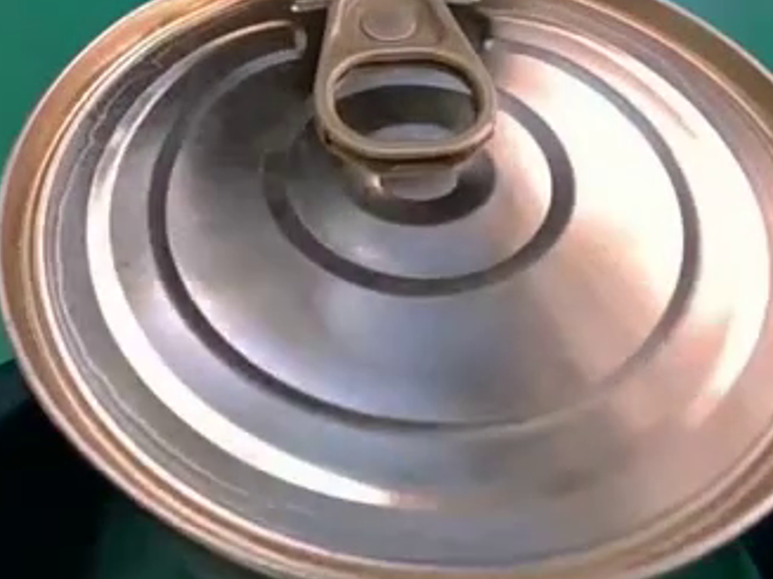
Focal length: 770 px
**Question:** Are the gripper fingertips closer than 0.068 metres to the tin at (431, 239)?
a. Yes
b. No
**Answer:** a. Yes

